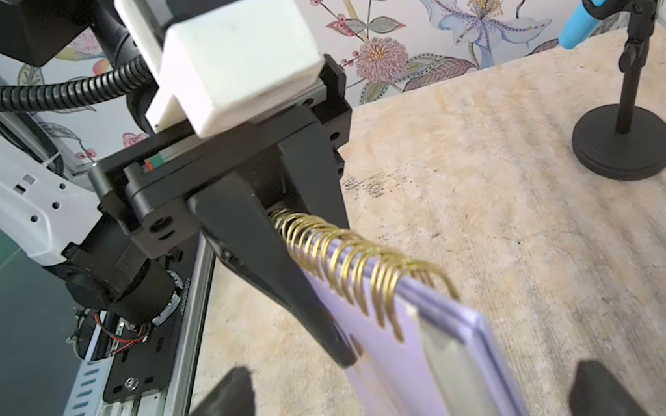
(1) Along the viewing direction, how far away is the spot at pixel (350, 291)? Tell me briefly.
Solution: In camera coordinates, the spot at pixel (350, 291) has a depth of 11.9 centimeters.
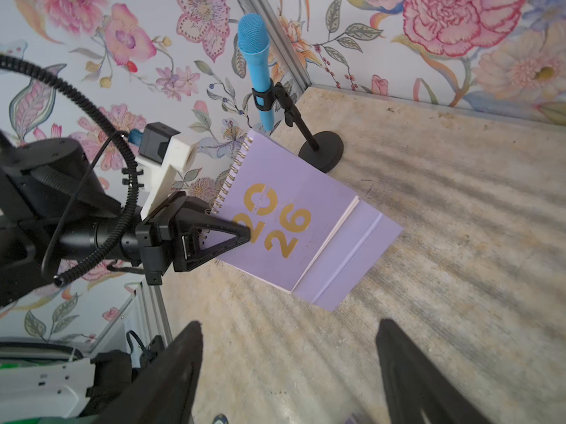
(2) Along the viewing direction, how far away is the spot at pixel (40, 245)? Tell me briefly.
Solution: In camera coordinates, the spot at pixel (40, 245) has a depth of 22.7 centimeters.
